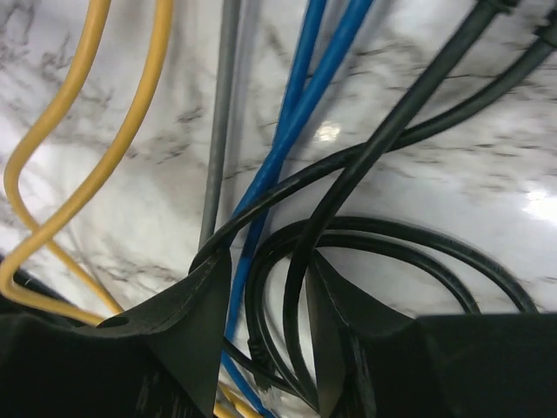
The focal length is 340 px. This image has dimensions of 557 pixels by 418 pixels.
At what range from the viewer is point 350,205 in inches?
5.20

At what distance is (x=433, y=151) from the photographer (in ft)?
0.363

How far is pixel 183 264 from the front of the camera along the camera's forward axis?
0.195 meters

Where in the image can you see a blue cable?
(287, 131)

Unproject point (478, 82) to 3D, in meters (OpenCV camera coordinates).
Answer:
(0.057, -0.037, 0.097)

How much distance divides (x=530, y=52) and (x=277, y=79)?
7.6 centimetres

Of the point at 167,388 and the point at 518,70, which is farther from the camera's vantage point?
the point at 518,70

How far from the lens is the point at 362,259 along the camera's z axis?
0.140 meters

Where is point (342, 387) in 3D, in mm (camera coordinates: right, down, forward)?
(11, 32, 62)

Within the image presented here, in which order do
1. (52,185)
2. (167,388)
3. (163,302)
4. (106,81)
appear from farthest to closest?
(52,185) > (106,81) > (163,302) > (167,388)

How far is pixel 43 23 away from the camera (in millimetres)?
164

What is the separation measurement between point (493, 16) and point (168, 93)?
0.121 metres

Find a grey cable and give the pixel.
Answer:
[222, 113]

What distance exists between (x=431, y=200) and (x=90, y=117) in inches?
6.67

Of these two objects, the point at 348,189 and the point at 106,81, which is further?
the point at 106,81

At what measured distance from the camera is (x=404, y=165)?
0.383ft

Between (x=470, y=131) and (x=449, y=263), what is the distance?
0.158ft

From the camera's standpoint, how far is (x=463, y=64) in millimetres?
97

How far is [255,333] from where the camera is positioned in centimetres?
17.6
